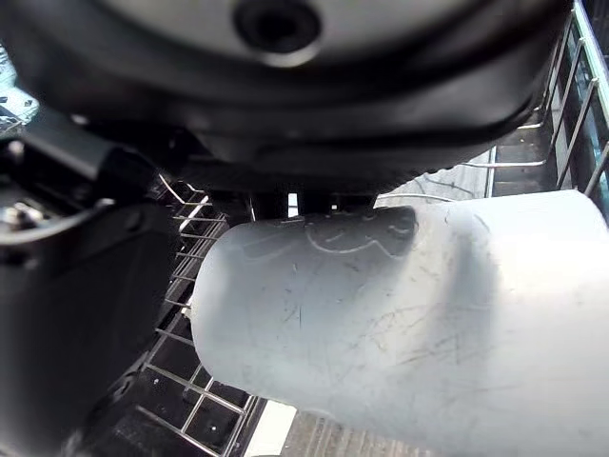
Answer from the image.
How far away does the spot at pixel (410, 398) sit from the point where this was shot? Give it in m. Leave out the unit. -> 0.060
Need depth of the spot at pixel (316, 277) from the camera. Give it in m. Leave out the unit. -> 0.073
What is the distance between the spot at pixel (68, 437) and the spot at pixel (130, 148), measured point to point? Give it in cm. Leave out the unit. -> 6.8
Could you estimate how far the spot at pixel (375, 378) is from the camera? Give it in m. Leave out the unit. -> 0.064
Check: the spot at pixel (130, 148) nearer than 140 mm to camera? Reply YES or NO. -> YES
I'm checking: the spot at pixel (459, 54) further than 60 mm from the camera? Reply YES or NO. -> NO
